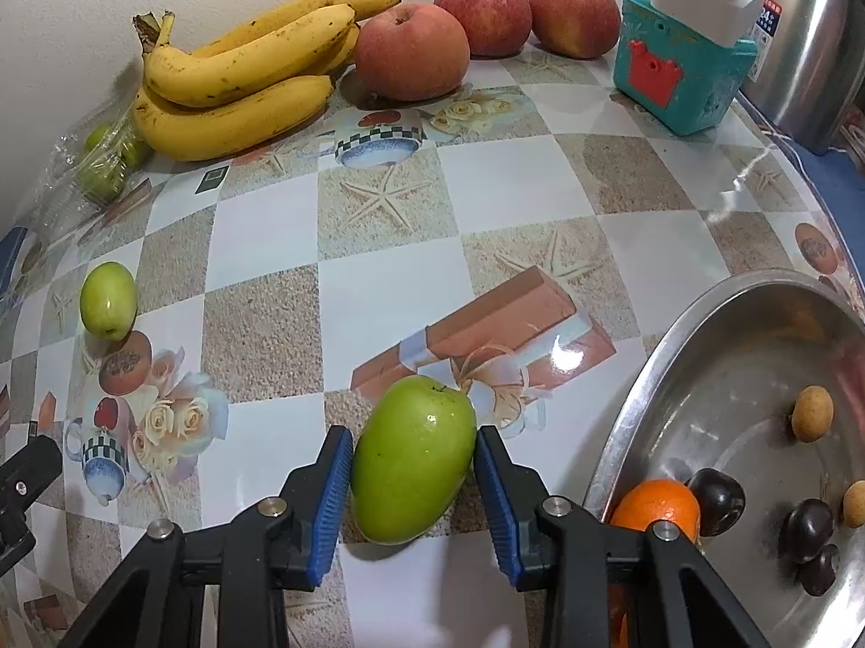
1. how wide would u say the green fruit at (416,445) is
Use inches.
1.4
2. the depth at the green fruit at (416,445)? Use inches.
4.2
